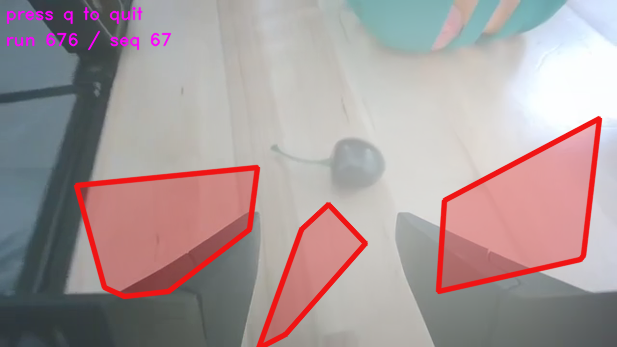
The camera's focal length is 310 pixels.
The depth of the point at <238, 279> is 76 mm.
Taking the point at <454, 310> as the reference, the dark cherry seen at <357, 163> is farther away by 60 mm.
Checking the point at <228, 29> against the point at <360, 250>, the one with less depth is the point at <360, 250>.
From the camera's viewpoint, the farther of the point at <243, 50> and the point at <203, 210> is the point at <243, 50>.
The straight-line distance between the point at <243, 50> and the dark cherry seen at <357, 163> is 124 mm.
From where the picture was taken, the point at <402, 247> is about 104 mm away.
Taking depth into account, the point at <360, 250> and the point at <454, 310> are 58 mm apart.
